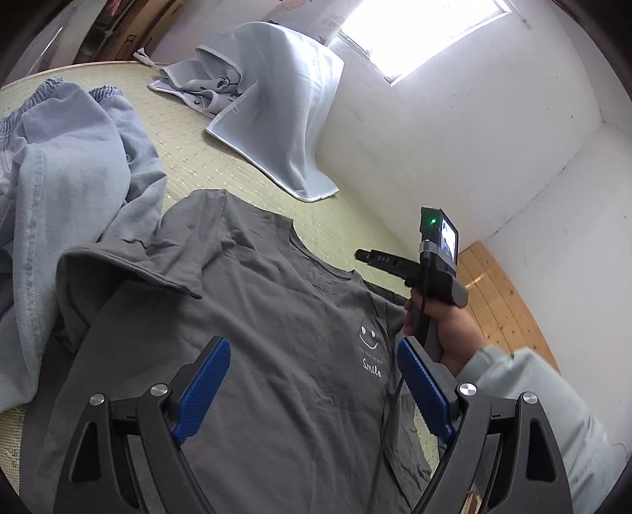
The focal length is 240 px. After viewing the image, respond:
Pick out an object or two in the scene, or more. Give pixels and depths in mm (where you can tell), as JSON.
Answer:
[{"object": "pale blue garment", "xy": [66, 189]}, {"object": "straw bed mat", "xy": [189, 157], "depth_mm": 380}]

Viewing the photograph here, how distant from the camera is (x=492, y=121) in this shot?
859mm

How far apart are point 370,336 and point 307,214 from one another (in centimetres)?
35.4

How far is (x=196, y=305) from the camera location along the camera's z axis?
24.2cm

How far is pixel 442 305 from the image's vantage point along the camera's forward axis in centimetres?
25.2

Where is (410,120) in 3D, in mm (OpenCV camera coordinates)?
(491, -760, 953)

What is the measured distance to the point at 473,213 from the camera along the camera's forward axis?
1246 mm

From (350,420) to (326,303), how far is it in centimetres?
18.8

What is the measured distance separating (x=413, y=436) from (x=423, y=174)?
1210mm

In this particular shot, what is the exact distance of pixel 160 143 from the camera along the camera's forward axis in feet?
1.101

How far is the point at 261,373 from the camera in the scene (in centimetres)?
25.5

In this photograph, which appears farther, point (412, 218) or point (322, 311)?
point (412, 218)

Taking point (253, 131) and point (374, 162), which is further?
point (374, 162)

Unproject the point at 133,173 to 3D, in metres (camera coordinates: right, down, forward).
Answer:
(-0.215, -0.121, 0.216)

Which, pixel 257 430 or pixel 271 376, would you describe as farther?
pixel 271 376

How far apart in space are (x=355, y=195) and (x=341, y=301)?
93.2 cm

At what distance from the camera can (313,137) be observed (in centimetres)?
81.2

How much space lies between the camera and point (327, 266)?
0.500 m
